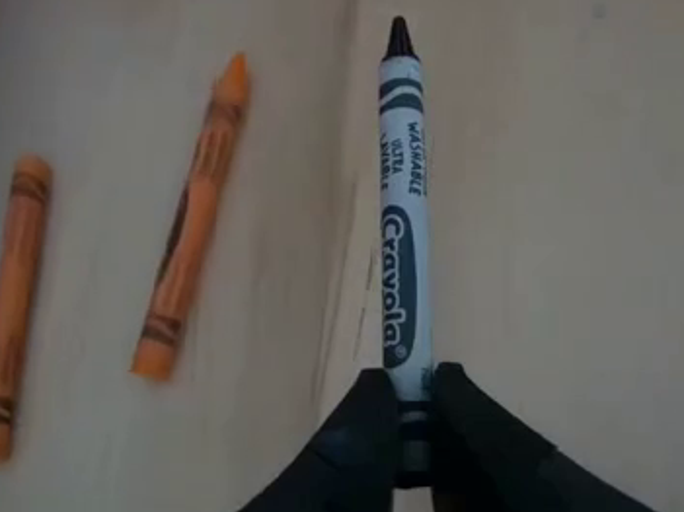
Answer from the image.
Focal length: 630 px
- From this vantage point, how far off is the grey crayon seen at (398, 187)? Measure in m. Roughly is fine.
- approximately 0.11m
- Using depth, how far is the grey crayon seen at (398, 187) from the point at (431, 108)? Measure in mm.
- approximately 65mm
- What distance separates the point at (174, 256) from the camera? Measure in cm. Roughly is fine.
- approximately 16cm
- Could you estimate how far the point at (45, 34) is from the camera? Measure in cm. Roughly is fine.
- approximately 20cm
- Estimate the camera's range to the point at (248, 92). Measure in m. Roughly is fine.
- approximately 0.18m
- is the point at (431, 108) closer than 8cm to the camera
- no
